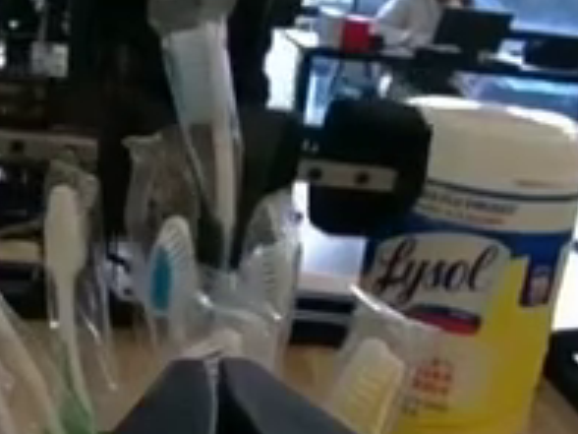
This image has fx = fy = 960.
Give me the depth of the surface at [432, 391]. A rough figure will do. It's 20 inches away.
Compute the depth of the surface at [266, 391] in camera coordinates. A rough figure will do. 4 inches or so.
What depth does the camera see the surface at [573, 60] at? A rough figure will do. 174 inches from the camera.
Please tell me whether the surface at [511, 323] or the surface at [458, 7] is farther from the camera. The surface at [458, 7].
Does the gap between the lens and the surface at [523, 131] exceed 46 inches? No
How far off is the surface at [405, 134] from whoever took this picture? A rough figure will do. 17 inches or so.
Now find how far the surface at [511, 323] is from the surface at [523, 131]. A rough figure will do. Roughly 4 inches in a straight line.
